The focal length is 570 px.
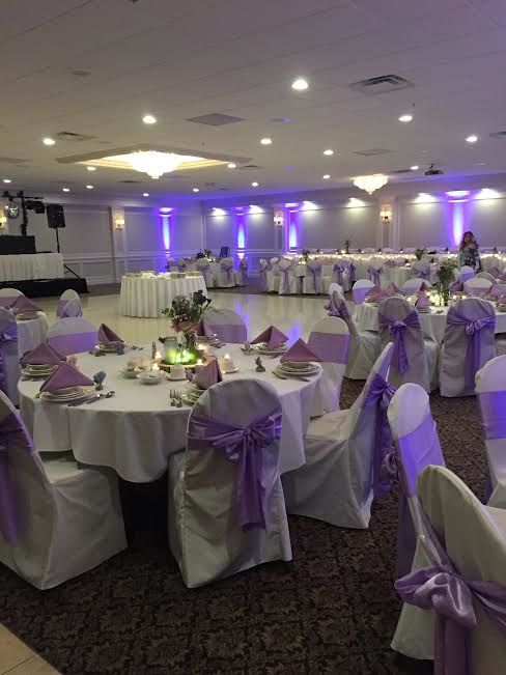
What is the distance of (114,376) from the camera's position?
127 inches

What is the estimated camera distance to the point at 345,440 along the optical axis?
9.92 ft

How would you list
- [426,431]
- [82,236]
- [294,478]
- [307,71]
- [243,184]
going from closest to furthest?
[426,431] → [294,478] → [307,71] → [243,184] → [82,236]

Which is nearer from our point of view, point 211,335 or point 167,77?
point 211,335

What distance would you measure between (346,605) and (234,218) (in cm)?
2052

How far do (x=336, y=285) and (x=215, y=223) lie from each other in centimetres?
1722

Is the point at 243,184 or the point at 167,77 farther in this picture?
the point at 243,184

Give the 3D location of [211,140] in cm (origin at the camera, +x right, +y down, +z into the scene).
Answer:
(-63, -294, 850)

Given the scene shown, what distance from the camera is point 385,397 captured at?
9.62 feet

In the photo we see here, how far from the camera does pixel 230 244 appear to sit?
73.2 feet

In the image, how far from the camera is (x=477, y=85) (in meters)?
5.75

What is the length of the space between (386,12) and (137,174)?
32.9 ft

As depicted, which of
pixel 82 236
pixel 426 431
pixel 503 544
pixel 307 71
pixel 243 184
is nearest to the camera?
pixel 503 544

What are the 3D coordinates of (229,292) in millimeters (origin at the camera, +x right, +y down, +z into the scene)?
(-642, -1227, 15688)

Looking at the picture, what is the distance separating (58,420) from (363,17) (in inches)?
129

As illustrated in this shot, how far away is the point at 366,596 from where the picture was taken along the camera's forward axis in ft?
8.14

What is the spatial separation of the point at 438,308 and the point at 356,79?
2.43m

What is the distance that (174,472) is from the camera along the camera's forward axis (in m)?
2.64

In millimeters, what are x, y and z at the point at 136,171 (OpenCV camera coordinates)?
(-2561, -3642, 12516)

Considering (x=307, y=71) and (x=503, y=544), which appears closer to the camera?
(x=503, y=544)

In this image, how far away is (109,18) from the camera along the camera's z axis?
377cm

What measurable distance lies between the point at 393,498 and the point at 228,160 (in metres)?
8.35

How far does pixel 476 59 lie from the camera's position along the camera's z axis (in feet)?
16.0
